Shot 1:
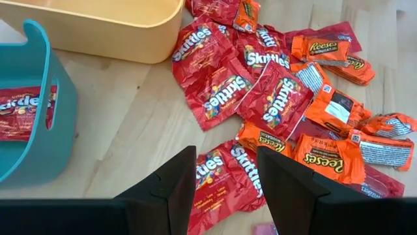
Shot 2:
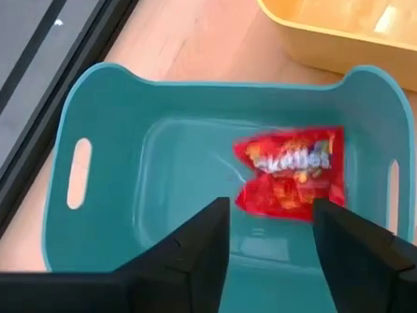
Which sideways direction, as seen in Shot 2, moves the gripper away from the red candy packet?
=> Left.
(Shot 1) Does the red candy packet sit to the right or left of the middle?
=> Right.
